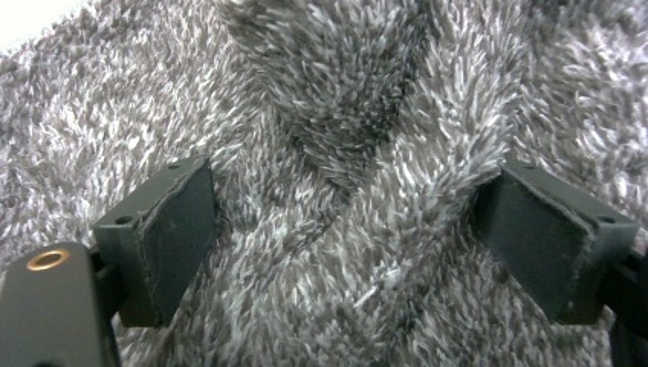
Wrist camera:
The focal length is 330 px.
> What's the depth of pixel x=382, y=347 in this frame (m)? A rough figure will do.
Looks like 0.08 m.
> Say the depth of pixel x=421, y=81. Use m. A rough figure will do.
0.09 m, roughly.
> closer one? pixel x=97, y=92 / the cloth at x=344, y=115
The cloth at x=344, y=115, it seems.
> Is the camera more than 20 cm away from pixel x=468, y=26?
no
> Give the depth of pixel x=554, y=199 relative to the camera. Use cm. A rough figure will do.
It's 7 cm away.
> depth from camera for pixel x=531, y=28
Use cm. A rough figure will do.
Approximately 10 cm.
